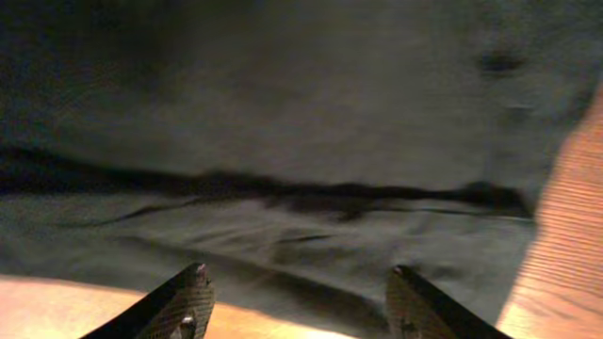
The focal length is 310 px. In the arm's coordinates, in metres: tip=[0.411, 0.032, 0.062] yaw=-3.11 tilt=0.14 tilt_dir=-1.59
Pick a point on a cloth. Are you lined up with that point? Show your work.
Cloth: pixel (306, 142)
Spot straight below the gripper: (298, 195)
Offset right in the image ≈ 0.004 m
Offset up in the image ≈ 0.029 m
Image right, in the arm's axes = (cos(yaw), sin(yaw)) = (cos(-3.11), sin(-3.11)) = (-1.000, -0.032)
Image up, in the arm's axes = (-sin(yaw), cos(yaw)) = (0.032, -1.000)
Move = offset right × image right + offset up × image up = 0.004 × (-1.000, -0.032) + 0.029 × (0.032, -1.000) = (-0.003, -0.029) m
Goal = tip + move = (0.411, 0.032) + (-0.003, -0.029) = (0.408, 0.003) m
Length of the move = √((-0.003)² + (-0.029)²) = 0.029 m
Lined up (within 0.02 m)? 0.029 ≥ 0.02, so no
